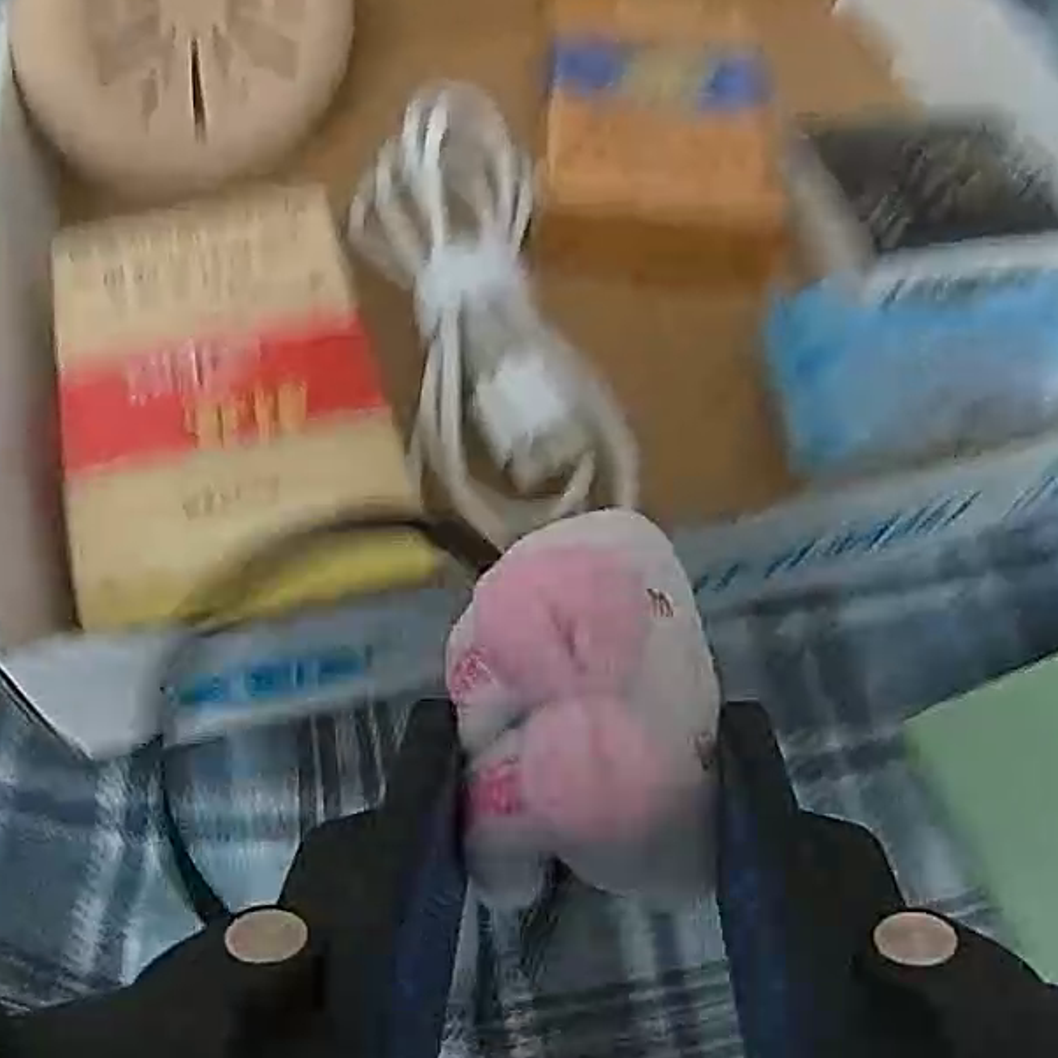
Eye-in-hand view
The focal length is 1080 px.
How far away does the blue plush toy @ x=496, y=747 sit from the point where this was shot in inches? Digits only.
Blue plush toy not visible
Point to a round beige disc, then give the depth in inches.
x=181, y=41, 8.3 inches
Where in the image can you see the pink-and-white soft toy?
x=582, y=693
